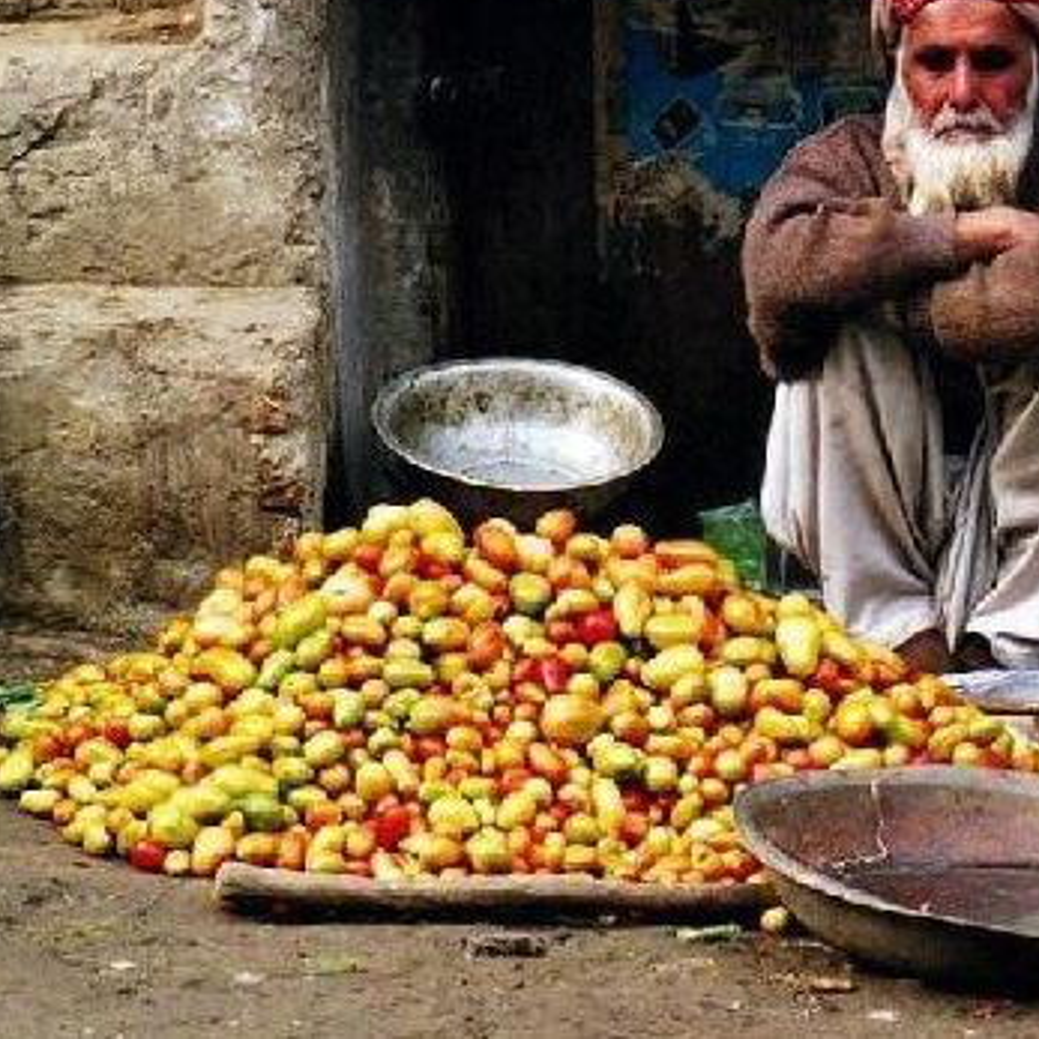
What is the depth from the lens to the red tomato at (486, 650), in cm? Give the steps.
Edge pixels: (485, 623), (485, 671)
Actual size across the line of sight: about 8.2 cm
Size in pixels = 671 - 623 = 48 px
Focal length: about 2620 px
Distance = focal length * actual size / size in pixels = 2620 * 8.2 / 48 = 447.6 cm
